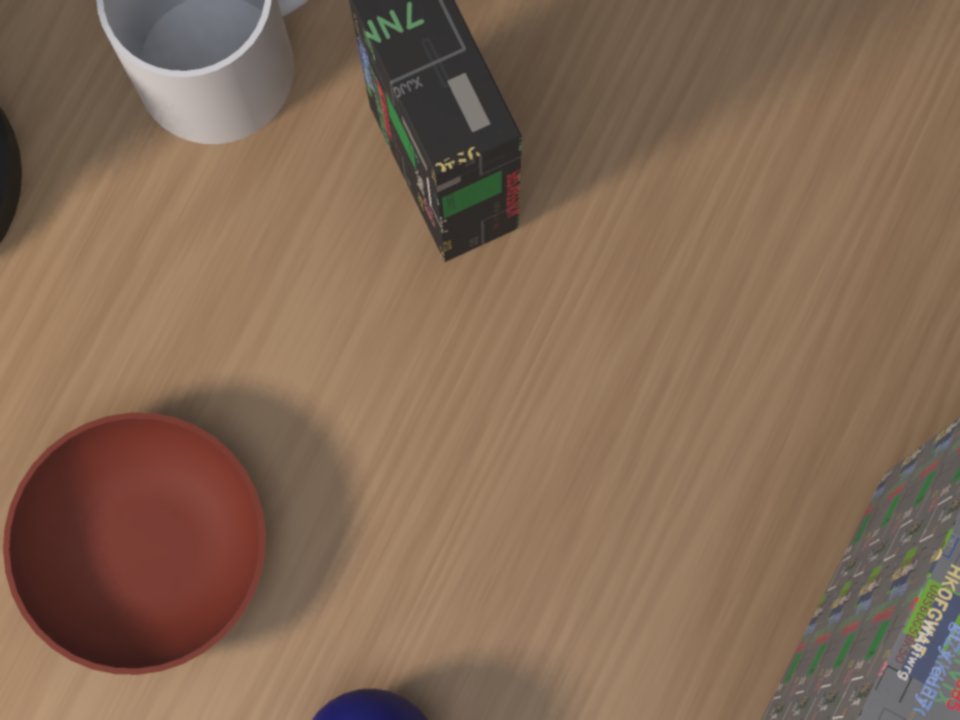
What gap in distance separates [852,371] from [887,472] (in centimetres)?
5.6

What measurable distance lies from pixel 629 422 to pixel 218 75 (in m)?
0.266

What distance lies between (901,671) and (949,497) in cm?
8.2

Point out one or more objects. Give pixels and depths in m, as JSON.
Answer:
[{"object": "box", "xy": [441, 119], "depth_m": 0.905}]

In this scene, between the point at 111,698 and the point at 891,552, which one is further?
the point at 111,698

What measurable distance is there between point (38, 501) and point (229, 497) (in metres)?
0.093

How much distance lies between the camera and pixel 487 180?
3.107ft

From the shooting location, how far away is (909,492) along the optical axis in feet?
2.951

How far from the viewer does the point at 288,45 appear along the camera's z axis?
1051 mm

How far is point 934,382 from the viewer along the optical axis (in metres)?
1.044

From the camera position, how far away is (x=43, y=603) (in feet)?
3.303

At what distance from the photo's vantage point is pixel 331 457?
103.9 centimetres

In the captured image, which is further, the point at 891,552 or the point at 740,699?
the point at 740,699

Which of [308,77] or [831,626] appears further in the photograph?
[308,77]

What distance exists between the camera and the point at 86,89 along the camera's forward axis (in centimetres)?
107.7

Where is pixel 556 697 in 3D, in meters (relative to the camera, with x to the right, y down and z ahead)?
(0.037, 0.165, 1.016)

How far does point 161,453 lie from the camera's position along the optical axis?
102.8cm

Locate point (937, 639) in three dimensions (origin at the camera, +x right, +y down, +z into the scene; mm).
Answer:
(160, 98, 726)
